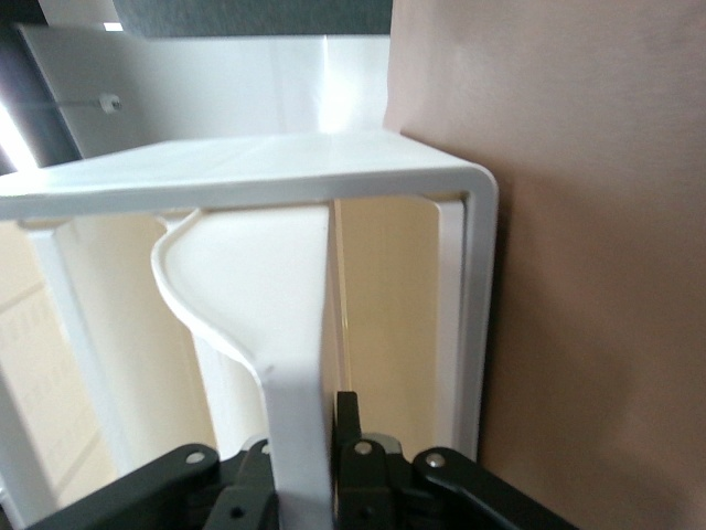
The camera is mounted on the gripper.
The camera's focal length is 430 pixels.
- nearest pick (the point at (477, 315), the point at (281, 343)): the point at (281, 343)
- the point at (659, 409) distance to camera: 11.6 cm
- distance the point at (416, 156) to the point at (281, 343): 17.3 cm
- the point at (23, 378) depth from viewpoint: 26.5 cm
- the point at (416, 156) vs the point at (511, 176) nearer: the point at (511, 176)
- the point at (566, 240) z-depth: 16.0 cm
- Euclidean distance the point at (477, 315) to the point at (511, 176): 7.3 cm
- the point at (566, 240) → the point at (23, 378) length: 31.5 cm
